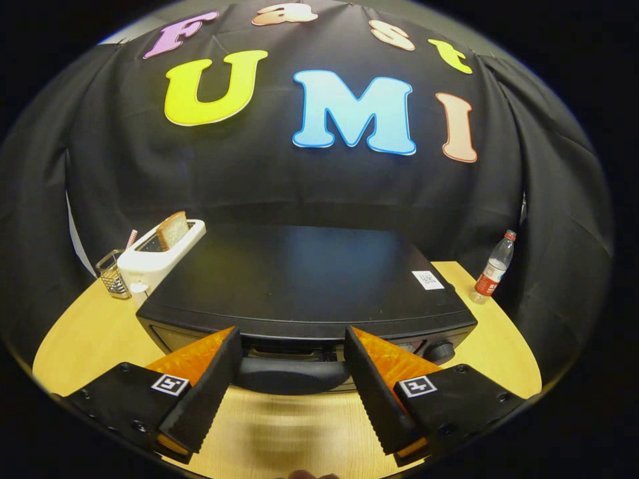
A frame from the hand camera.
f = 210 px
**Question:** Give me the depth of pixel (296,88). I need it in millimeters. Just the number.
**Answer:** 420

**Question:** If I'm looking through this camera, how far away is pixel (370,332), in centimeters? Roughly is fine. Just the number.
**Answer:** 14

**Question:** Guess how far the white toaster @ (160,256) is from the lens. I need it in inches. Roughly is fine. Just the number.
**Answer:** 10

